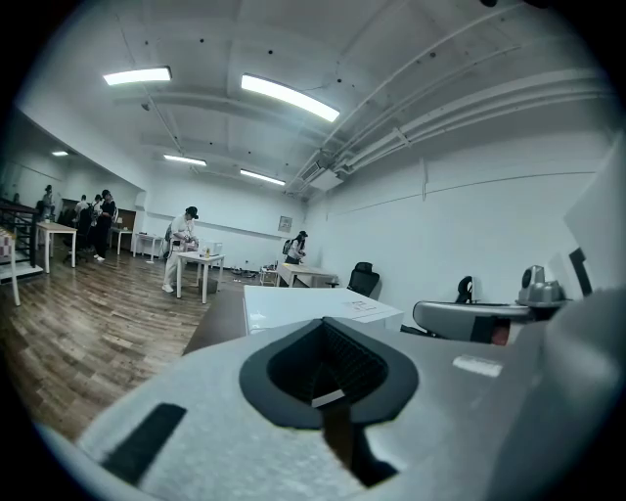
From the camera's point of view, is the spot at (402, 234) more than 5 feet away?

Yes.

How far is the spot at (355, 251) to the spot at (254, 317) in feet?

8.5 feet.

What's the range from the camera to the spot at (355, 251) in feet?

8.9 feet.

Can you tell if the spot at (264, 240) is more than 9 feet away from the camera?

Yes.

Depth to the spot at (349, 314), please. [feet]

1.1 feet.

